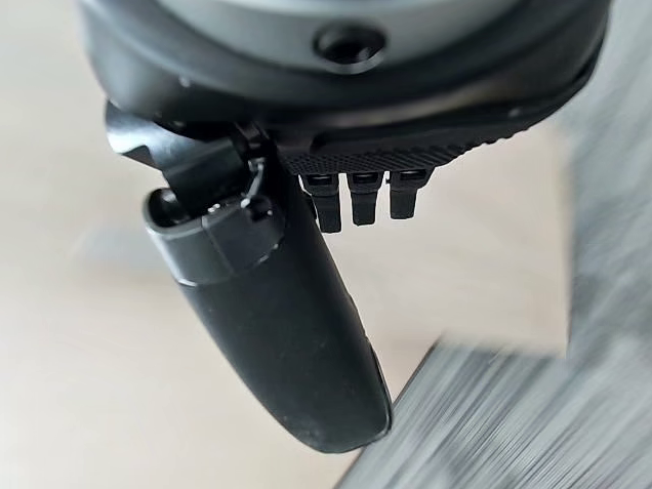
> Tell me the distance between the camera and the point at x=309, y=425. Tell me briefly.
Its depth is about 83 mm.
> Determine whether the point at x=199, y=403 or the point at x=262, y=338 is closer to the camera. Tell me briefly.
The point at x=262, y=338 is closer to the camera.
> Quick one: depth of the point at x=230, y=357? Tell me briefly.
Estimated at 71 mm.
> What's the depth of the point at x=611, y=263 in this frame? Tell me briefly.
Depth: 528 mm.
